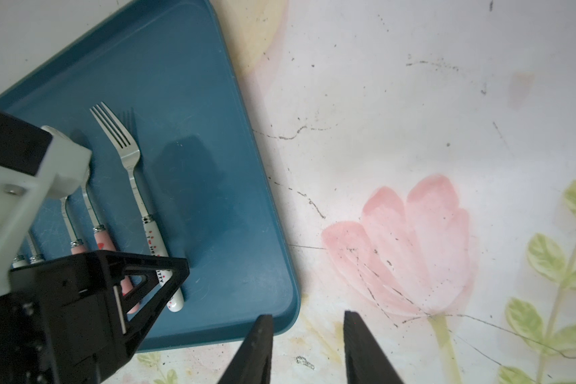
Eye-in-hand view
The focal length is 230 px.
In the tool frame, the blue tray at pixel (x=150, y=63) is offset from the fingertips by 0.13 meters to the left, 0.10 meters up and 0.15 meters forward.
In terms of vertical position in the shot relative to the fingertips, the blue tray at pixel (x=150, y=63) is further up.
